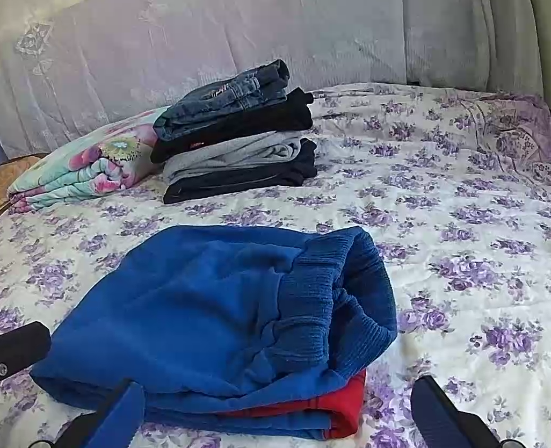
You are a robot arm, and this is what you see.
Query: Determine the distance from the point at [530, 203] to the point at [14, 424]. Answer in meters. Just the number.
Result: 0.708
Query: Of the point at [307, 240] and the point at [268, 140], which sits deeper in the scene?
Result: point at [268, 140]
Query: The point at [14, 424] nearer to the lens than the point at [530, 203]? (Y/N)
Result: Y
Query: I'd like to know the distance between the point at [540, 204] and the point at [522, 352]. Answer in meters. Just the number.
Result: 0.394
Query: In three-dimensional space, how far apart are the point at [35, 121] and the point at [268, 140]? Answer in meters. Just the number.
Result: 1.021
Query: Does the point at [35, 121] sit beyond the 0.4 m mark from the camera? (Y/N)
Result: Y
